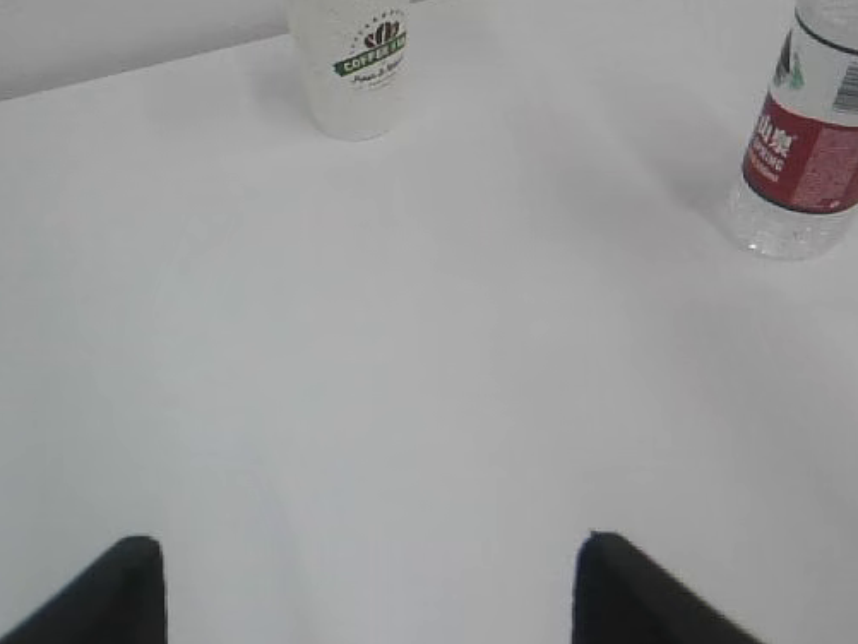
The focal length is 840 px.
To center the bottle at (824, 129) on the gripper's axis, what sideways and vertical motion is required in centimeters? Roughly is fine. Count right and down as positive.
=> (22, -4)
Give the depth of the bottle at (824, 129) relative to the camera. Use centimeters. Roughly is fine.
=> 40
